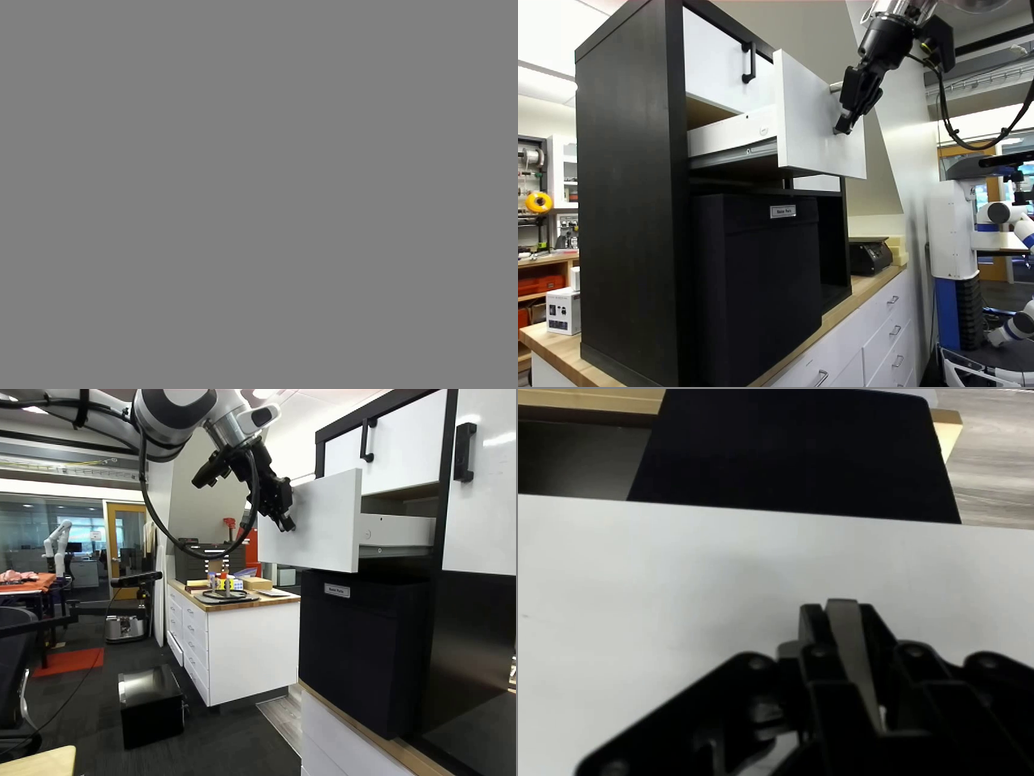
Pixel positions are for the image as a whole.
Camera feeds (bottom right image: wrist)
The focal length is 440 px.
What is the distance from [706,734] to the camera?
95mm

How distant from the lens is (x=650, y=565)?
0.212 metres

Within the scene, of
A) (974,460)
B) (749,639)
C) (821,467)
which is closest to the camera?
(749,639)

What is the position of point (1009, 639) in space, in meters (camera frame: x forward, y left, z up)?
(0.201, -0.104, -0.025)

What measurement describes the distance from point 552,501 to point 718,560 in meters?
0.098

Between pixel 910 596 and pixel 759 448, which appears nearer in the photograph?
pixel 910 596

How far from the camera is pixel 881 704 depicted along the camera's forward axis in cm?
13.9

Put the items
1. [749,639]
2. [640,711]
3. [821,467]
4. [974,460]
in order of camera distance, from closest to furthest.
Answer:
[640,711]
[749,639]
[821,467]
[974,460]

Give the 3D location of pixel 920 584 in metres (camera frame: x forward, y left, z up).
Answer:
(0.217, -0.070, -0.001)

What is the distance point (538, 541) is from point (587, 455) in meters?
0.488

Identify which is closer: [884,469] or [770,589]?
[770,589]

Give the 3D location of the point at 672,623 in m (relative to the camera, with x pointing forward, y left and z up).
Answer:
(0.192, 0.045, -0.018)

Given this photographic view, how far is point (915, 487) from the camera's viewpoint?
461mm

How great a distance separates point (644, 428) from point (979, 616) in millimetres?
542

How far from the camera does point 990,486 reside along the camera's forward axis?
73.72 inches

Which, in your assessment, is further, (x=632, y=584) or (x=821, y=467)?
(x=821, y=467)

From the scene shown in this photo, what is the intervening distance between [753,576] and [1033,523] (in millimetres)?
2185

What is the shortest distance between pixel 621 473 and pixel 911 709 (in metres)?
0.650

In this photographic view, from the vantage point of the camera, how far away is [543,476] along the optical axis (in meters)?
0.678

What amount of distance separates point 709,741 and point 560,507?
0.183 meters

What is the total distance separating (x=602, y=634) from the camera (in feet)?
0.611

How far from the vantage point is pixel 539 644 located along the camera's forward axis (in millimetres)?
181

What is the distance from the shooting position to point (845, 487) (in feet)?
1.479
